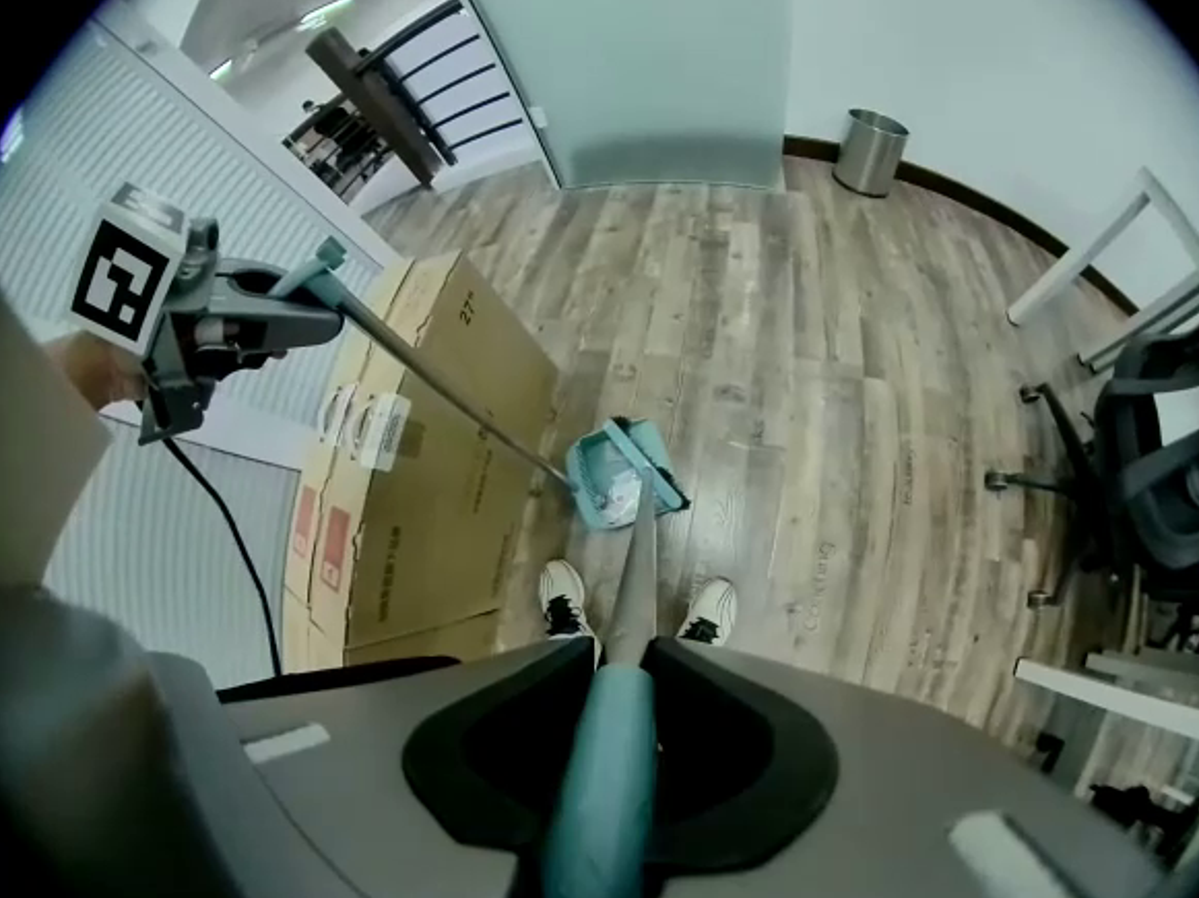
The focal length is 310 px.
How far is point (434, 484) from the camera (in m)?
0.49
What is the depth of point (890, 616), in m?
0.57
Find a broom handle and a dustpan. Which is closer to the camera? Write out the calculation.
Broom handle: at (378, 335), depth ≈ 20.4 cm
Dustpan: at (607, 463), depth ≈ 75.9 cm
Comparison: 20.4 < 75.9
Answer: broom handle
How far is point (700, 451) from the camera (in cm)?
73.2
